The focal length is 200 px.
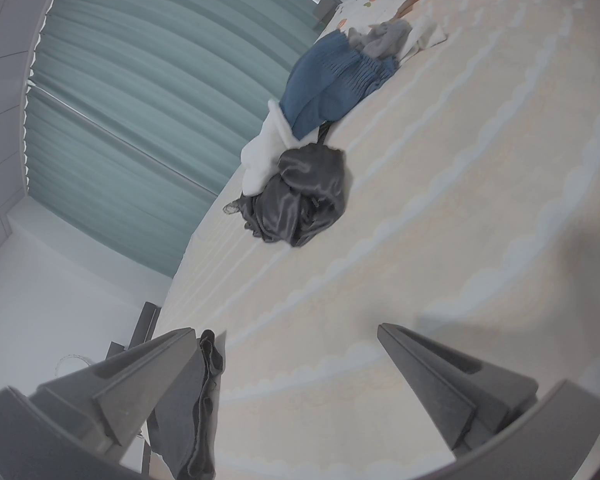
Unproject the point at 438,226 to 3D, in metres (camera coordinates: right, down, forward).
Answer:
(0.094, -0.008, 0.122)

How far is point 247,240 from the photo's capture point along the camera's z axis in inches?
15.70

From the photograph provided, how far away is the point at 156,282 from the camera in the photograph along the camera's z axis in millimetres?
2289

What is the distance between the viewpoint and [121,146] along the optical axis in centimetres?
125.0

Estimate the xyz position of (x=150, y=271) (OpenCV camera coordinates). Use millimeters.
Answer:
(-2032, 461, 2291)

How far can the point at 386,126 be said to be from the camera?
21.1 cm

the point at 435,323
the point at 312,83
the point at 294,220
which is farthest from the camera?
the point at 312,83

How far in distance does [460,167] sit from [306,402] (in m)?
0.209

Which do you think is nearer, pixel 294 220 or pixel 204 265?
pixel 294 220

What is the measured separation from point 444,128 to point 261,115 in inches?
59.06

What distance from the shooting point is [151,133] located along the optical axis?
4.113 feet

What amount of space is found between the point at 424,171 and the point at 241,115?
1.549 m

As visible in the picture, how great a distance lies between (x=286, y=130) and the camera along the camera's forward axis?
0.920 ft

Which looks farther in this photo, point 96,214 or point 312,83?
point 96,214

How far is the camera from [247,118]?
1325 millimetres

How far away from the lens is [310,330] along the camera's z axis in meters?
0.168

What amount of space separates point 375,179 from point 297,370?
0.191 metres

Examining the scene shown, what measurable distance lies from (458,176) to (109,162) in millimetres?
2351

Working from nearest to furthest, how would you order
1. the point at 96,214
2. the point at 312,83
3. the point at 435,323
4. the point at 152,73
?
the point at 435,323 → the point at 312,83 → the point at 152,73 → the point at 96,214

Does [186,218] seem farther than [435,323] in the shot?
Yes

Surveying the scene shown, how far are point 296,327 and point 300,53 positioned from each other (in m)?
1.598

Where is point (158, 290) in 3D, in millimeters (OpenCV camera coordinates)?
(-1874, 705, 2260)

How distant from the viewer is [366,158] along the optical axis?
0.718ft
